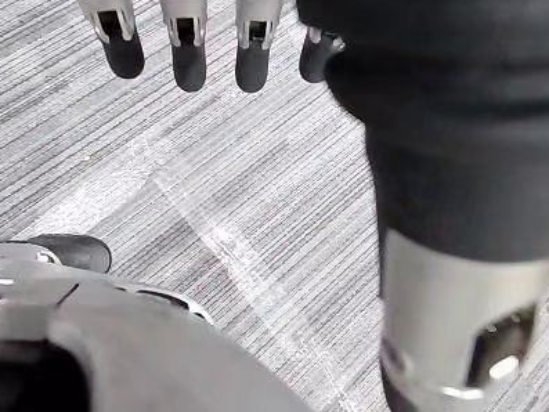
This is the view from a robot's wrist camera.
- Tell me the distance from the viewpoint to the surface at (296, 289).
1: 306.4 cm
2: 108.5 cm
3: 64.6 cm
4: 182.3 cm
- 3
- please estimate depth for the surface at (159, 76)
1: 57.3 cm
2: 135.9 cm
3: 209.3 cm
4: 88.3 cm
- 1
- I'd like to know the distance between the surface at (296, 289) and the surface at (256, 167).
1: 39.3 cm
2: 19.4 cm
3: 9.6 cm
- 2
- Tell me how much more distant the surface at (278, 144) is than the surface at (255, 385).
1: 30.7 cm
2: 86.1 cm
3: 51.4 cm
- 3
